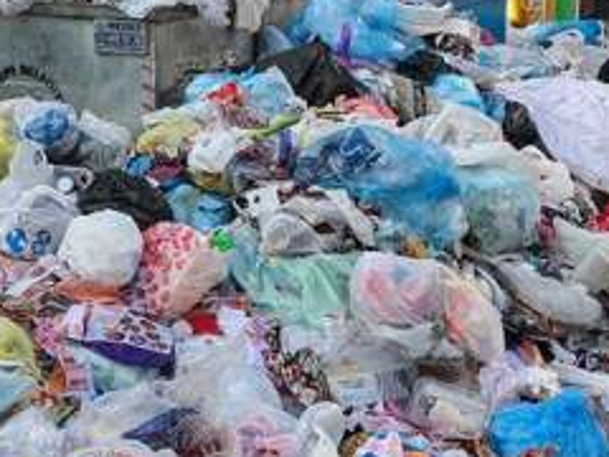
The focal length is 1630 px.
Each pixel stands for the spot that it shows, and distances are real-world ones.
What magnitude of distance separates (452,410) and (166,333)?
92cm

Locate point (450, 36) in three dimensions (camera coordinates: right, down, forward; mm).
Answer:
(756, -998, 8556)

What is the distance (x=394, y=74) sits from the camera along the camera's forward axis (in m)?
7.77

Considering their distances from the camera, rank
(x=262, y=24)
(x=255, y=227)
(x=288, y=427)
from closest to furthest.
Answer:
(x=288, y=427) → (x=255, y=227) → (x=262, y=24)

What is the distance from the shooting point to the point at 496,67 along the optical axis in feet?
28.3

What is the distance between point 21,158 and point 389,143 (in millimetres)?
1401

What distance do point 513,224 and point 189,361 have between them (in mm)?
1716

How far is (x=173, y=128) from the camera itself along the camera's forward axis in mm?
6630

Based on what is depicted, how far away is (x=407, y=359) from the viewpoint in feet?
17.0

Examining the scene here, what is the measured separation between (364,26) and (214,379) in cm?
346

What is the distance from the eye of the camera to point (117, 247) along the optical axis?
5325 millimetres

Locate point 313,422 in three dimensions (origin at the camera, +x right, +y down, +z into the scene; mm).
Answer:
(23, 559, 4746)

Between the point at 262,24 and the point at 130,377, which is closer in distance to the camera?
the point at 130,377

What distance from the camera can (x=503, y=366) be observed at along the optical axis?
5342mm

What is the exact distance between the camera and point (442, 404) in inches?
198

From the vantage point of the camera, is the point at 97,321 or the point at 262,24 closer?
the point at 97,321

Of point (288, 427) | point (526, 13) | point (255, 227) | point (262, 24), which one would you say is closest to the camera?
point (288, 427)

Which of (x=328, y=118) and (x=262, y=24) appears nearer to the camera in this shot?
(x=328, y=118)

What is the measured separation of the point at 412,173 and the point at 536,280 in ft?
1.94

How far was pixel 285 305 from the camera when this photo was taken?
5459mm

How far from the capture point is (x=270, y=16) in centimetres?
808

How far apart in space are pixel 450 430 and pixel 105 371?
1047mm

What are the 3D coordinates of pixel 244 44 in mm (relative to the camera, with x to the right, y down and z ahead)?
(-287, -892, 7878)
